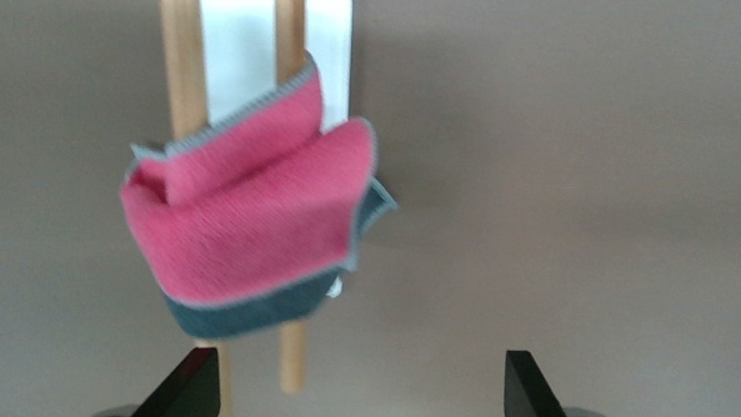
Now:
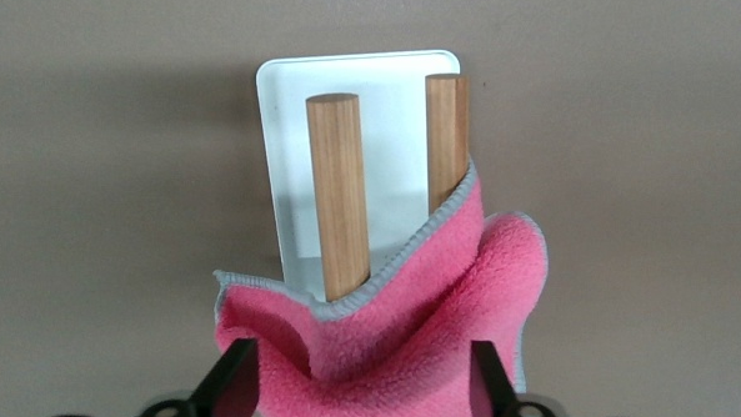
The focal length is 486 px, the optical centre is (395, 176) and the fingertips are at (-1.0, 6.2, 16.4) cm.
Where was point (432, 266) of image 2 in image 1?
[265, 136]
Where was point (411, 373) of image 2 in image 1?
[231, 205]
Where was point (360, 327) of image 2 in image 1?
[192, 163]
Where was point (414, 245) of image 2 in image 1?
[245, 113]
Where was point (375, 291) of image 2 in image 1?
[207, 138]
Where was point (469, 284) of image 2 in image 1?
[296, 156]
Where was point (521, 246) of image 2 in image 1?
[348, 138]
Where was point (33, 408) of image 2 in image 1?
out of view
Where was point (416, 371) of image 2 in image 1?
[235, 205]
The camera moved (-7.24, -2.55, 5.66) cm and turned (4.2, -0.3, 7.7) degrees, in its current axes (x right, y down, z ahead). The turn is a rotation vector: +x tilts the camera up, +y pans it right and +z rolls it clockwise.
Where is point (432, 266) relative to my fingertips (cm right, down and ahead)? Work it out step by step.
In image 1: (265, 136)
Lens distortion: small
Without the rotation = (265, 136) rotated by (-4.2, 0.3, -7.7) degrees = (266, 189)
Disparity in x = 266 − 432 = -166 px
Pixels from centre = 266 − 395 = -129 px
Depth = (focal length × move right − pixels from centre × move ahead) ÷ disparity = (486 × (-7.24) − (-129) × 5.66) ÷ (-166) = (-3518.64 − (-730.14)) ÷ (-166) = -2788.5 ÷ (-166) = 16.8 cm
Right of the camera = (x − centre x) × depth ÷ focal length = (432 − 395) × 16.8 ÷ 486 = 1.3 cm
Down from the camera = (y − centre y) × depth ÷ focal length = (266 − 176) × 16.8 ÷ 486 = 3.1 cm
Offset = (right, down, depth) − fingertips = (1.3, 3.1, 16.8) − (-1.0, 6.2, 16.4) = (2.3, -3.1, 0.4) cm
Between the fingers? no
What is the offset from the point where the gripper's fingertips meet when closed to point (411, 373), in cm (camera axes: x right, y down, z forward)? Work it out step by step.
In image 1: (231, 205)
Lens distortion: small
Without the rotation = (231, 205) rotated by (-4.2, 0.3, -7.7) degrees = (240, 263)
Disparity in x = 240 − 411 = -171 px
Pixels from centre = 240 − 395 = -155 px
Depth = (focal length × move right − pixels from centre × move ahead) ÷ disparity = (486 × (-7.24) − (-155) × 5.66) ÷ (-171) = (-3518.64 − (-877.3)) ÷ (-171) = -2641.34 ÷ (-171) = 15.4 cm
Right of the camera = (x − centre x) × depth ÷ focal length = (411 − 395) × 15.4 ÷ 486 = 0.5 cm
Down from the camera = (y − centre y) × depth ÷ focal length = (373 − 176) × 15.4 ÷ 486 = 6.2 cm
Offset = (right, down, depth) − fingertips = (0.5, 6.2, 15.4) − (-1.0, 6.2, 16.4) = (1.5, 0.0, -1.0) cm
Between the fingers? yes
